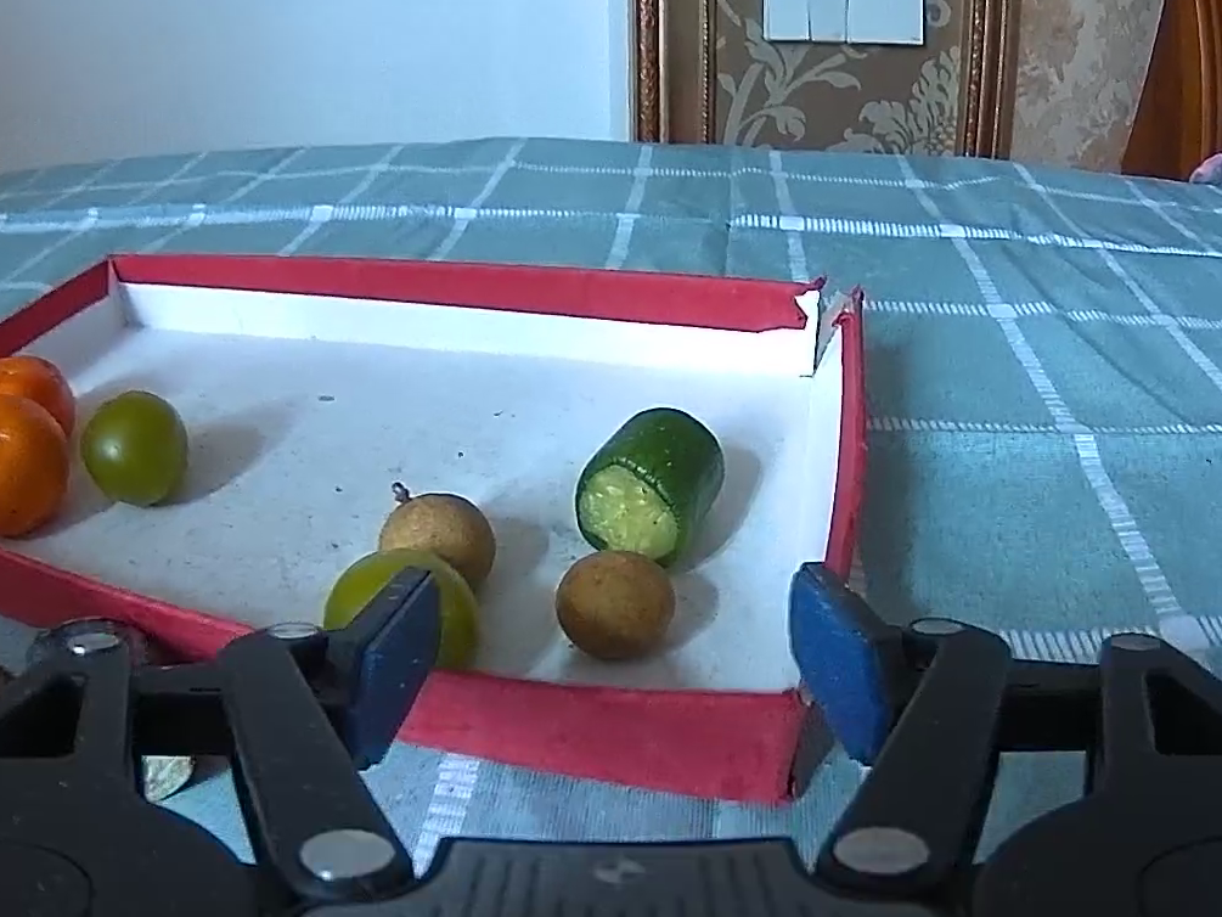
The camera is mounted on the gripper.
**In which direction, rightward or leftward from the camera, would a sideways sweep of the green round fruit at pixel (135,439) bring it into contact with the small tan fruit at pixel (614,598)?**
rightward

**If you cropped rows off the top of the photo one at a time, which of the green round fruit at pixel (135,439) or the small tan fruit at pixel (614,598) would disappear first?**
the green round fruit

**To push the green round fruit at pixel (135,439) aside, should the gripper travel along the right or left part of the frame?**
left

